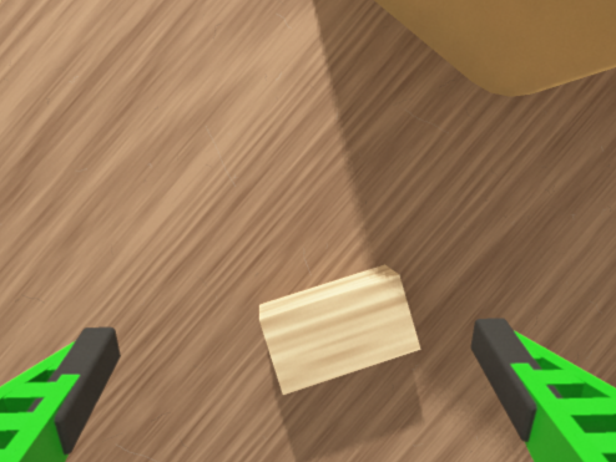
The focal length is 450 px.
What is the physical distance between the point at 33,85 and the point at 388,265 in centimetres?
14.3

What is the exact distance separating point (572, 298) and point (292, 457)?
0.416 feet

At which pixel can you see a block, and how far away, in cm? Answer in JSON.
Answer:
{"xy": [338, 328], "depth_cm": 15.4}

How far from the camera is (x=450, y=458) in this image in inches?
7.25

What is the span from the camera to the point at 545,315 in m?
0.18

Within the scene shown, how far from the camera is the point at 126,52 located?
6.08 inches

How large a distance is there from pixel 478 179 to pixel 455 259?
0.104 feet

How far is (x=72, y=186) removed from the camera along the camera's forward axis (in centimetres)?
15.8

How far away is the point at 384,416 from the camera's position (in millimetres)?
179

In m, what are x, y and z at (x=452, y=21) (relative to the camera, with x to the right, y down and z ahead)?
(0.046, -0.067, 0.141)

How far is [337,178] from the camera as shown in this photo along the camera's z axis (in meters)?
0.17

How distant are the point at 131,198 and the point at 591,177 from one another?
6.90 inches

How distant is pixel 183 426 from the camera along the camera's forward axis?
17.2 centimetres

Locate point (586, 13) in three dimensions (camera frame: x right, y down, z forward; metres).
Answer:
(0.065, -0.051, 0.103)

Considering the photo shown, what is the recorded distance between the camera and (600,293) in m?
0.18
